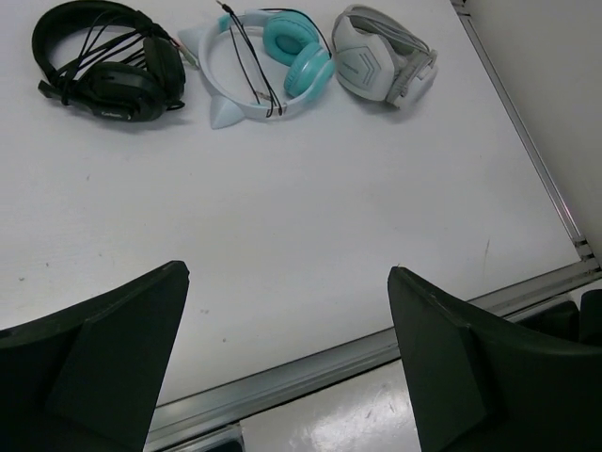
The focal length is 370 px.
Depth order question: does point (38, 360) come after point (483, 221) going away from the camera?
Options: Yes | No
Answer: No
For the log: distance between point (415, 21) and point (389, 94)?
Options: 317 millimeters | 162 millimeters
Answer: 317 millimeters
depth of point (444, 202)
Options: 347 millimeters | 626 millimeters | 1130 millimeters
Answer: 626 millimeters
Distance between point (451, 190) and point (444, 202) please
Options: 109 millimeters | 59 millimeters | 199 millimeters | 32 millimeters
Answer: 32 millimeters
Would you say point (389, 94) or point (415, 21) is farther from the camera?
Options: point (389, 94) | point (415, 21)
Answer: point (415, 21)
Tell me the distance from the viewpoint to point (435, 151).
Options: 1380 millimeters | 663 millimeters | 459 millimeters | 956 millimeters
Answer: 663 millimeters
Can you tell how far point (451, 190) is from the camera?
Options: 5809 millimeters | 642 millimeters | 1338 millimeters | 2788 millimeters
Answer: 642 millimeters
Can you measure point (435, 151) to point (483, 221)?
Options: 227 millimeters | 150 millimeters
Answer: 150 millimeters
